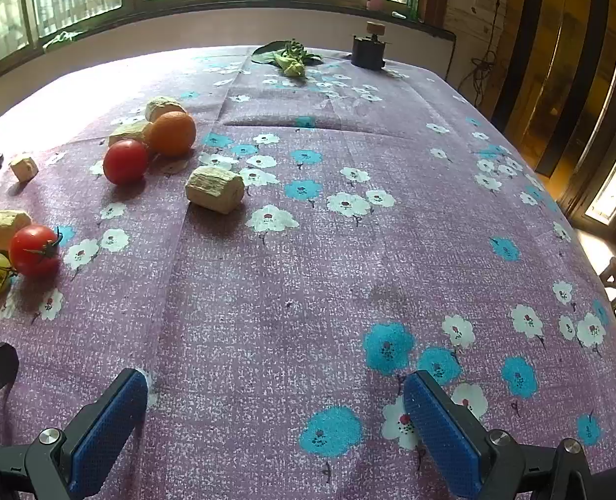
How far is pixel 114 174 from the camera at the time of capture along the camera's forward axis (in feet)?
0.555

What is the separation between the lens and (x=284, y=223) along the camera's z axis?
0.543 ft

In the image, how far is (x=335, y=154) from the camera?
22.6cm

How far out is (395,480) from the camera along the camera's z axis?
3.28 inches

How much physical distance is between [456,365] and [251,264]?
4.25 inches

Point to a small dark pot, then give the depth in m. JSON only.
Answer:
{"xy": [367, 48], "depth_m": 0.443}

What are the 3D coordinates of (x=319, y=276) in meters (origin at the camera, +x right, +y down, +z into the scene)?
(0.006, 0.013, 0.144)

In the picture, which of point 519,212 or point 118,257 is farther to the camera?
point 519,212

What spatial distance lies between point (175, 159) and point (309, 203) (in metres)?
0.109

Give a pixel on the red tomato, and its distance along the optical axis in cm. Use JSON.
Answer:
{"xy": [34, 249], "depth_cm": 11.2}

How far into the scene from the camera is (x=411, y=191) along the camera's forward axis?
0.203m

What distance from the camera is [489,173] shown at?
0.810 ft

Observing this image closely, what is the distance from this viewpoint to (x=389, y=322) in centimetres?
13.0

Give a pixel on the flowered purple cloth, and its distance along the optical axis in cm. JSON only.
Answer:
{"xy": [325, 250], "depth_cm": 15.6}

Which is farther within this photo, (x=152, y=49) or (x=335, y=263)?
(x=152, y=49)

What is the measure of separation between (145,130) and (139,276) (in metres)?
0.120

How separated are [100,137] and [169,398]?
267 mm

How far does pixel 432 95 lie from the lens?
0.392 m

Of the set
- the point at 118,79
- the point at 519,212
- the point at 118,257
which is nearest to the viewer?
the point at 118,257

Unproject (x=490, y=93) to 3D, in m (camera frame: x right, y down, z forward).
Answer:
(0.841, -0.729, 1.064)
